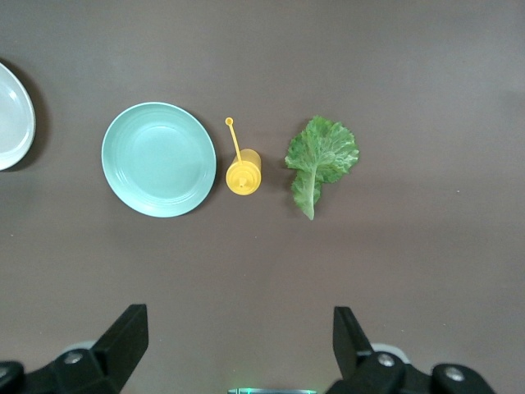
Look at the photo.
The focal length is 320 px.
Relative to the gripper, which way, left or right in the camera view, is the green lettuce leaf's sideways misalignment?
right

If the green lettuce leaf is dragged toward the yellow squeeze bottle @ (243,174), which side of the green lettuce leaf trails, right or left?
right

